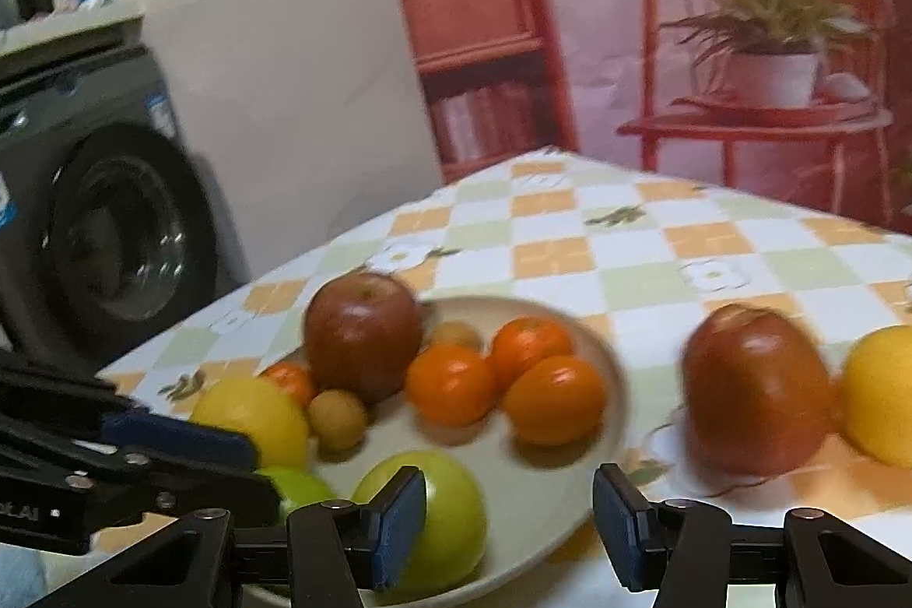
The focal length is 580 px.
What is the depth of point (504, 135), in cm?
81.5
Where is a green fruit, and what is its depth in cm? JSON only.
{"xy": [447, 553], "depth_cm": 15.3}
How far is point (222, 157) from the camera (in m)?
1.160
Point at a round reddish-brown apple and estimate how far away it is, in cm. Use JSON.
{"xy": [361, 325], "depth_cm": 26.2}
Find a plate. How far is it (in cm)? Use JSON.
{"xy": [538, 494], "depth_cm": 22.1}
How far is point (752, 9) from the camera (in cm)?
68.2
